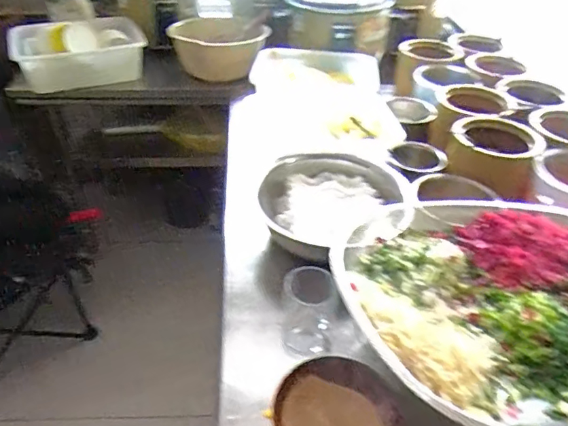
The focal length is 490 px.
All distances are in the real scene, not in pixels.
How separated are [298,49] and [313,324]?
1.00 m

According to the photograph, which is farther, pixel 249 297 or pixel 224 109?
pixel 224 109

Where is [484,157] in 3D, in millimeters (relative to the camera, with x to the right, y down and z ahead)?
(404, -113, 999)

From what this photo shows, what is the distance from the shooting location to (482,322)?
701 millimetres

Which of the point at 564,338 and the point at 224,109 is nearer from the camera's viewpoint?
the point at 564,338

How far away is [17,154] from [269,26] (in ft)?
3.21

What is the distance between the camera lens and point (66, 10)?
5.392ft

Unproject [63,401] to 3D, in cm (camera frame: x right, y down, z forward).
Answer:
(-77.8, 66.3, 170.1)

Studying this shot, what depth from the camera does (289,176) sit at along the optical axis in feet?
3.41

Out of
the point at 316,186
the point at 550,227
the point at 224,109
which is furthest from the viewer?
the point at 224,109

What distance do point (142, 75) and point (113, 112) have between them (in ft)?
0.84

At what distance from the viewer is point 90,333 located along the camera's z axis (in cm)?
178.5

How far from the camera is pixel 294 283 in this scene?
2.404 ft

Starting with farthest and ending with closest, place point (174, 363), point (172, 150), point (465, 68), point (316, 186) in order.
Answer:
point (174, 363)
point (172, 150)
point (465, 68)
point (316, 186)

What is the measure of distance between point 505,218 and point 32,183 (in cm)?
154.6

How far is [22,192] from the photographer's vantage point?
1700 mm

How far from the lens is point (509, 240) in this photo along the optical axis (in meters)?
0.81

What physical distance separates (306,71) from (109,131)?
819mm

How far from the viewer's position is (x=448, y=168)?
3.437ft

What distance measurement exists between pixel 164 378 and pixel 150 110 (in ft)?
3.90

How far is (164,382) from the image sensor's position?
2142 mm

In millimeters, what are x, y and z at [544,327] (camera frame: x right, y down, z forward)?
(337, 147, 651)

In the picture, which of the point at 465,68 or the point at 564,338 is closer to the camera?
the point at 564,338
